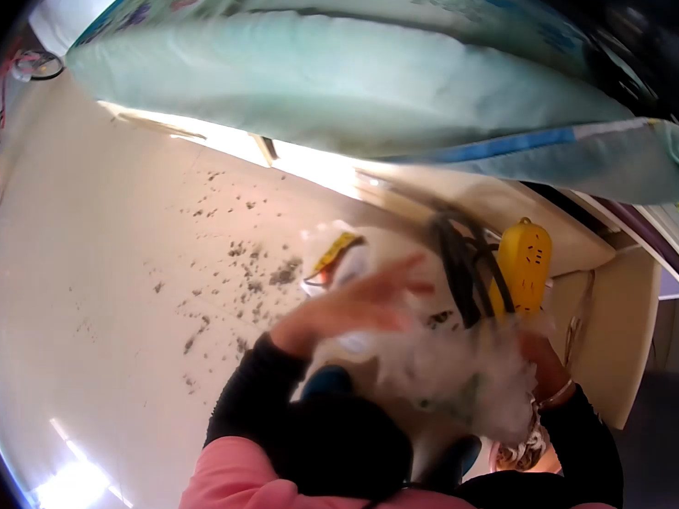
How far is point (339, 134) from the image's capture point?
0.261 m

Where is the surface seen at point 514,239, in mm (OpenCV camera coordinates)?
(181, -17, 254)

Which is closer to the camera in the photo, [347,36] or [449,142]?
[347,36]

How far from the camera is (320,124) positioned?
264mm

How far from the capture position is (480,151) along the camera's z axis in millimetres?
191

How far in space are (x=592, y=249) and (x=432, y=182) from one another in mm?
278

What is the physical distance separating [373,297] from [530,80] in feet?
0.804

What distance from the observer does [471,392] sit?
0.225 meters

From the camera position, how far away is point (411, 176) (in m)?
0.384

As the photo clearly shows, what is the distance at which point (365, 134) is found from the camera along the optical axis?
0.840 feet

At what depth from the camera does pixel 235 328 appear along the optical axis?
576 mm

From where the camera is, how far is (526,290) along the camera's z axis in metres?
0.248

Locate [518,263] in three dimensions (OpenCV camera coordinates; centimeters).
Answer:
(18.2, 0.9, 24.8)

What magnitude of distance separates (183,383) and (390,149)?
660 mm

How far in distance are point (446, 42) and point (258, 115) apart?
216mm

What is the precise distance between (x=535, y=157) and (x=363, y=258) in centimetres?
30.1

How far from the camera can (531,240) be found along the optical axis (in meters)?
0.250

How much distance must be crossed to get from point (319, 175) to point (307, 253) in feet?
0.611

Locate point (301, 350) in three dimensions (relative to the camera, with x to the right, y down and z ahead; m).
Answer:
(-0.044, 0.105, 0.299)
